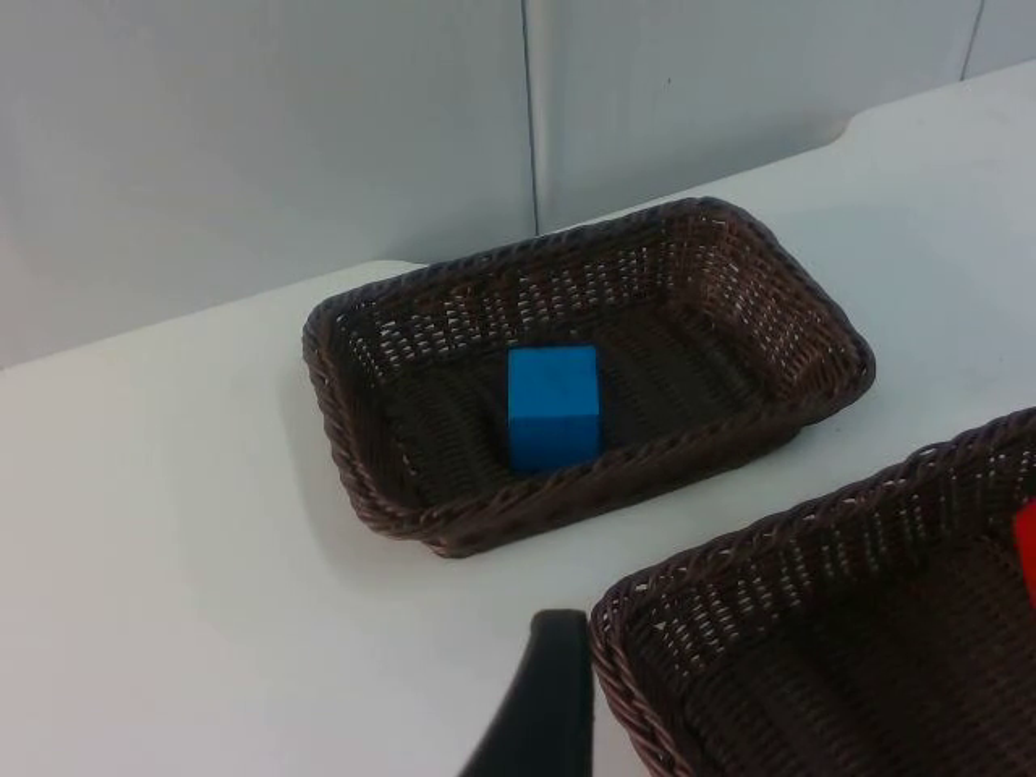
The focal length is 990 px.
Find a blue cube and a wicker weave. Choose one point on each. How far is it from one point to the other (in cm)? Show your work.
Blue cube: at (552, 381), depth ≈ 54.1 cm
Wicker weave: at (724, 352), depth ≈ 62.5 cm
Gap in the image plane ≈ 11.2 cm
Depth gap = 62.5 - 54.1 = 8.4 cm
Total distance = √(gap in the image plane² + depth gap²) = √(11.2² + 8.4²) = 14.0 cm
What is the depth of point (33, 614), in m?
0.54
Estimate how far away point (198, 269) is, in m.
0.68
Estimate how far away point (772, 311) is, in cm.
60.3
